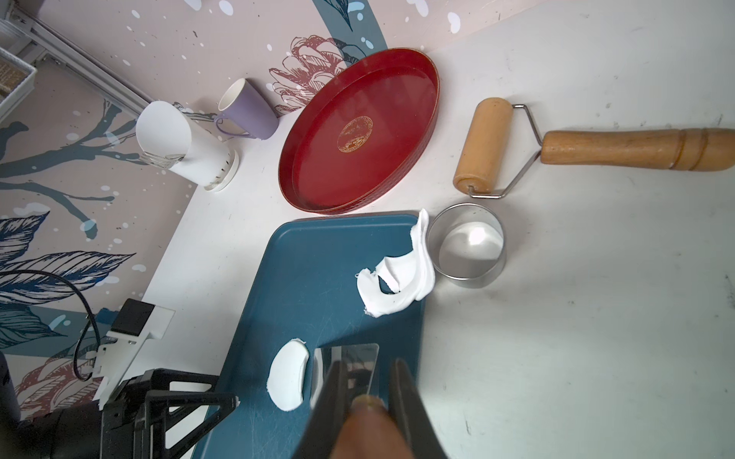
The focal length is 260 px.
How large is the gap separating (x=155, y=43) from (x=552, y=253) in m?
0.77

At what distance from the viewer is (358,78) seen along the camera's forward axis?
0.49 m

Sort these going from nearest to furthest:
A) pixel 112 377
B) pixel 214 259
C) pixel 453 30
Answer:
pixel 112 377
pixel 453 30
pixel 214 259

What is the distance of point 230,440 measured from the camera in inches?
11.90

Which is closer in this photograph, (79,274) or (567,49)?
(567,49)

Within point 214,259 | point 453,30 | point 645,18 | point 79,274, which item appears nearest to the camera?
point 645,18

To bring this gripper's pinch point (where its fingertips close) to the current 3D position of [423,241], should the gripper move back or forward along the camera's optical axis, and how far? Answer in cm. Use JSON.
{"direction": "forward", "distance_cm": 14.8}

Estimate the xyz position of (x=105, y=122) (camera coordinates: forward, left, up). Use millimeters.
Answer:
(613, 627, 230)

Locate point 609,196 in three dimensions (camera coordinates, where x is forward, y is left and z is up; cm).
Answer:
(21.9, -20.5, 2.4)

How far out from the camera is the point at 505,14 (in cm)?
37.7

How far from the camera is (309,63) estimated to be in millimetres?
511

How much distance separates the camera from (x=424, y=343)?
246mm

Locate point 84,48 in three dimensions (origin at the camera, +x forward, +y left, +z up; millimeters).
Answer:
(559, 620, 362)

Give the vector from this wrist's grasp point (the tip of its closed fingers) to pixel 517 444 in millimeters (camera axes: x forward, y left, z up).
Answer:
(91, -107, -96)

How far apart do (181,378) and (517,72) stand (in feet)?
1.81

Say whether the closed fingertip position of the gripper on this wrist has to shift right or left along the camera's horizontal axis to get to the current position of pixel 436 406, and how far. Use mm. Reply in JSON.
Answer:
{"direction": "right", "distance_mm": 57}

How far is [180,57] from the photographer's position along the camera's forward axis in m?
0.55

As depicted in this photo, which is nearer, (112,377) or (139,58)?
(112,377)

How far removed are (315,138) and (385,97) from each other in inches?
5.98

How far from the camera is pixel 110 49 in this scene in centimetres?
55.7

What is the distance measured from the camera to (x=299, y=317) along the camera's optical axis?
1.073 ft

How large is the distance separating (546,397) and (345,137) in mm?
404

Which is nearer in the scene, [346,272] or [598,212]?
[598,212]

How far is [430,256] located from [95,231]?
76.8cm

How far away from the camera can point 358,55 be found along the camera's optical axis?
1.571ft

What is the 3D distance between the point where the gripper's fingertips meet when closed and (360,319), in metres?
0.19

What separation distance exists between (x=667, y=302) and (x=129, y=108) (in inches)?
38.74
